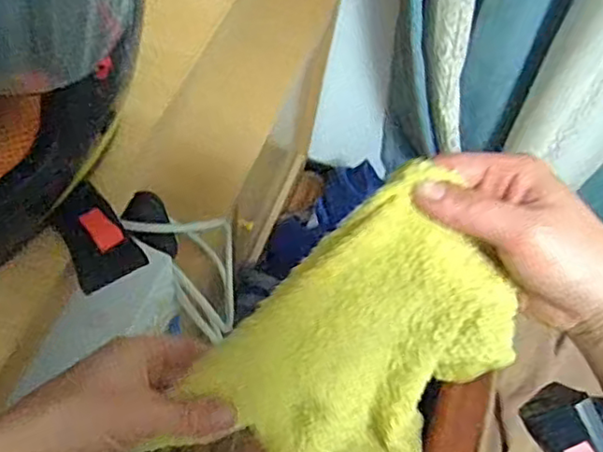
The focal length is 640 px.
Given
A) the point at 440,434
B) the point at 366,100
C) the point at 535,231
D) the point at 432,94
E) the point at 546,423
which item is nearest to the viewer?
the point at 535,231

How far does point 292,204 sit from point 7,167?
127.3cm

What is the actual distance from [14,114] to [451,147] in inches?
39.29

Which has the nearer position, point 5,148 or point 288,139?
point 5,148

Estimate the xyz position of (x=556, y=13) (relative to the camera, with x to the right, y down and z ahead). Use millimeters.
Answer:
(373, -313, 998)

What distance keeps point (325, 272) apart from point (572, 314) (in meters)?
0.12

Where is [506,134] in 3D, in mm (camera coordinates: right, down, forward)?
(361, -163, 1189)

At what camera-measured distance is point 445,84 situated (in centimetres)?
113.6

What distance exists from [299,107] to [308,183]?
0.24 meters

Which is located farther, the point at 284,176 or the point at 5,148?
the point at 284,176

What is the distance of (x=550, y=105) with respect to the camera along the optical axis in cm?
109.0

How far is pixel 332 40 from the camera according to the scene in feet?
4.43

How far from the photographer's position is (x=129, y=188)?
507 millimetres

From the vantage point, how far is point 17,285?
0.41m

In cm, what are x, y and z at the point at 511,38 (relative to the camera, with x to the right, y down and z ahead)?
(32.7, -29.4, 105.6)

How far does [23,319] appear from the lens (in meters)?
0.40

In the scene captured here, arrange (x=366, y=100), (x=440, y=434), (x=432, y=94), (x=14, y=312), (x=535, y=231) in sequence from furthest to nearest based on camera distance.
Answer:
(x=366, y=100) → (x=432, y=94) → (x=440, y=434) → (x=14, y=312) → (x=535, y=231)

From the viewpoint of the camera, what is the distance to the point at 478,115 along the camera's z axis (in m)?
1.19

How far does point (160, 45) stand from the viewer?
54.9 centimetres

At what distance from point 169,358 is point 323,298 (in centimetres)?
10.4

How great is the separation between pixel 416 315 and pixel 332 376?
0.07 metres

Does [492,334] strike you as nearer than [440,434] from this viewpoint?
Yes

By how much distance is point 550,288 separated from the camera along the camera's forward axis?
317 mm
